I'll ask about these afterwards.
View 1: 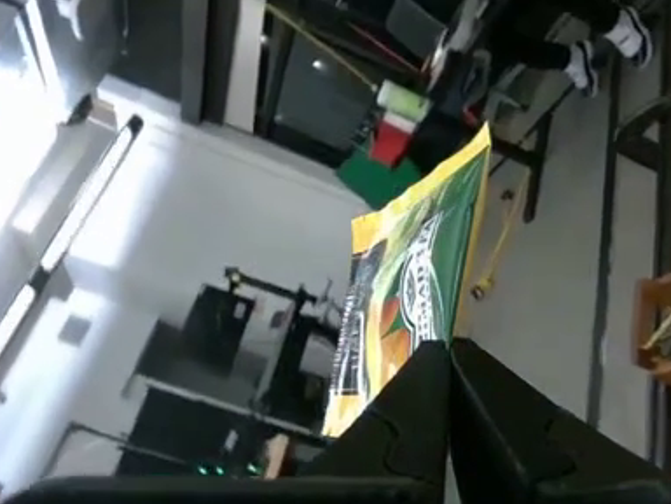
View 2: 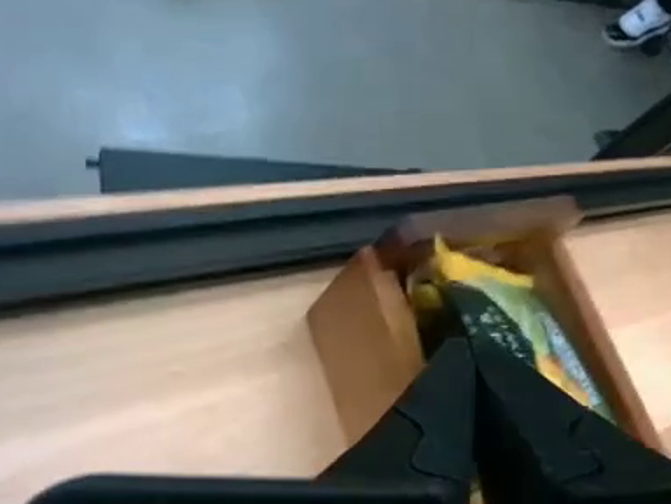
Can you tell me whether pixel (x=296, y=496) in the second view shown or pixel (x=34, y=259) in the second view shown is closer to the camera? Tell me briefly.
Pixel (x=296, y=496) in the second view shown.
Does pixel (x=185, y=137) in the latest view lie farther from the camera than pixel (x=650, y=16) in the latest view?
No.
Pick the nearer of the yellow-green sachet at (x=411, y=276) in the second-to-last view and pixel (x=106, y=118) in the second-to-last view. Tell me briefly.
the yellow-green sachet at (x=411, y=276) in the second-to-last view
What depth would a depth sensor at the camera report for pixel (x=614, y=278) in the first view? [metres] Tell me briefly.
I'd say 1.91 meters.
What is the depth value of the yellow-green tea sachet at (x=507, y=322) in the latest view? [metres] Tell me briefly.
Maybe 0.14 meters.
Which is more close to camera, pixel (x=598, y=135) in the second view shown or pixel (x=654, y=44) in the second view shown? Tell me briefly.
pixel (x=598, y=135) in the second view shown
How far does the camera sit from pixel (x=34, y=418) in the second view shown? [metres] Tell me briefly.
Its depth is about 0.15 meters.
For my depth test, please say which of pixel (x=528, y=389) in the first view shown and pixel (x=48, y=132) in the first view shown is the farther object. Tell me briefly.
That would be pixel (x=48, y=132) in the first view shown.
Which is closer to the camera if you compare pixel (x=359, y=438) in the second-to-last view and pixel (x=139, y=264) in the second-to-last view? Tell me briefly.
Pixel (x=359, y=438) in the second-to-last view is closest.
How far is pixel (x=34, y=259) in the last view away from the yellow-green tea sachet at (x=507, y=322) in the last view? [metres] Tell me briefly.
About 0.12 meters apart.
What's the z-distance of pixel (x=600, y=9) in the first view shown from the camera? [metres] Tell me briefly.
Roughly 2.25 meters from the viewpoint.
